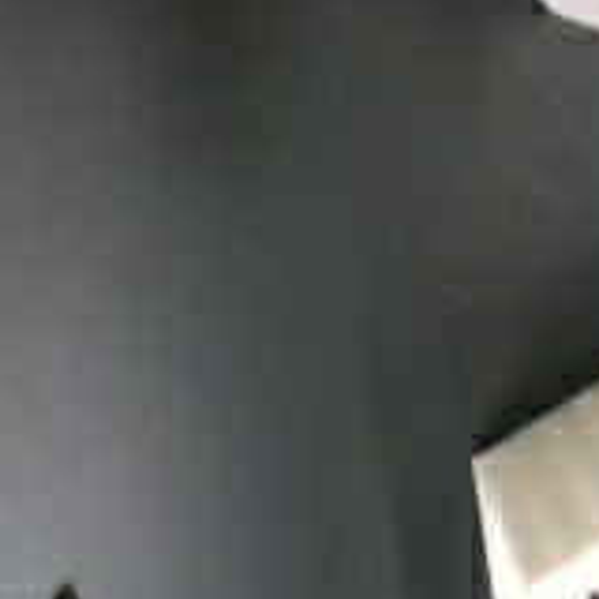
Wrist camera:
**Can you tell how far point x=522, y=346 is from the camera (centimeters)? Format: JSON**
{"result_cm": 14.0}

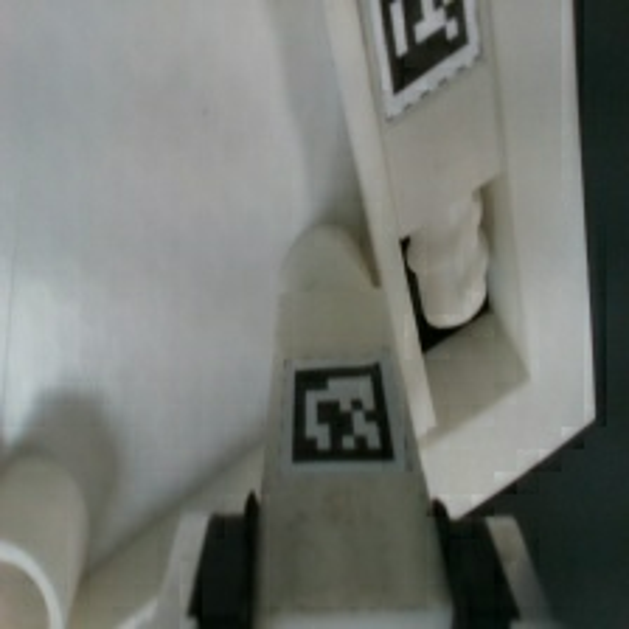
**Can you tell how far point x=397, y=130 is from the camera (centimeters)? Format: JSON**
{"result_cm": 11.6}

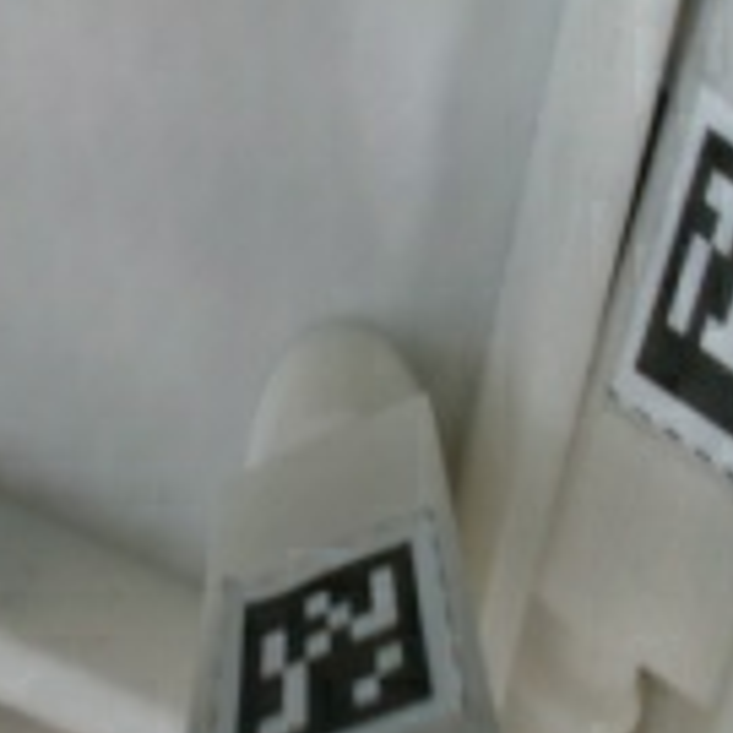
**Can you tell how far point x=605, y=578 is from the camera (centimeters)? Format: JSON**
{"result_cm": 12.5}

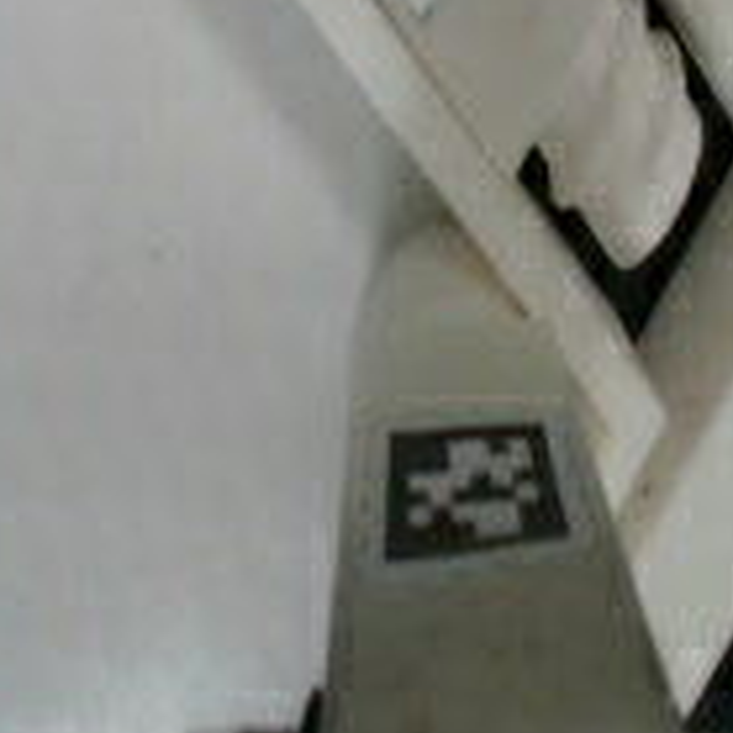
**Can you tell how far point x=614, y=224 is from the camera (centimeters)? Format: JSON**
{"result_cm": 13.4}

